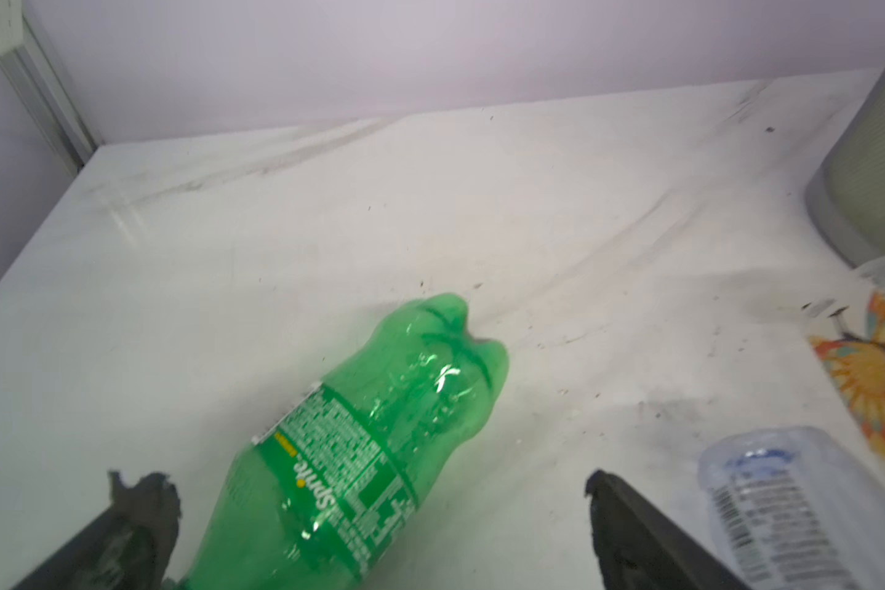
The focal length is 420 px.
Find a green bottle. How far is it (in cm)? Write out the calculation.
Location: (328, 482)
Edge pixels: (272, 428), (398, 530)
Size in the image = √((398 − 272)² + (530 − 428)²) = 162 px
Actual size ≈ 5.6 cm
Depth = focal length × actual size ÷ size in the image = 420 × 5.6 ÷ 162 = 14.5 cm
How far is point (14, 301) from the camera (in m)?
0.282
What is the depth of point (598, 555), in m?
0.094
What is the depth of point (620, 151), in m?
0.350
